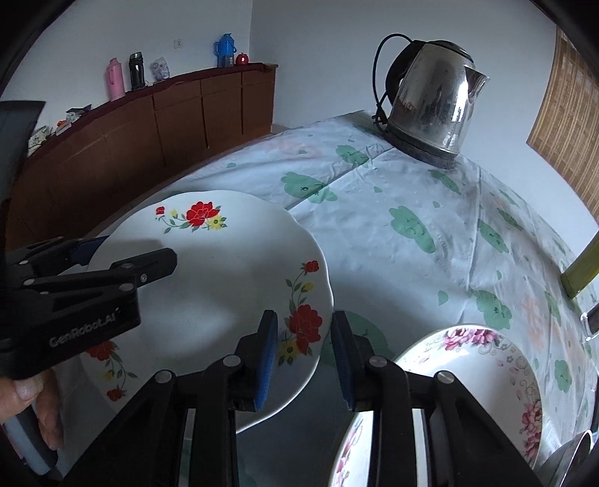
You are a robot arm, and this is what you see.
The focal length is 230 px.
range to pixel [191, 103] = 128.2 centimeters
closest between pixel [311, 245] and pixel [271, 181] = pixel [311, 245]
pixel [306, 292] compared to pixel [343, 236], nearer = pixel [306, 292]
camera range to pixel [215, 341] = 13.0 centimeters
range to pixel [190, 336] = 13.0 centimeters
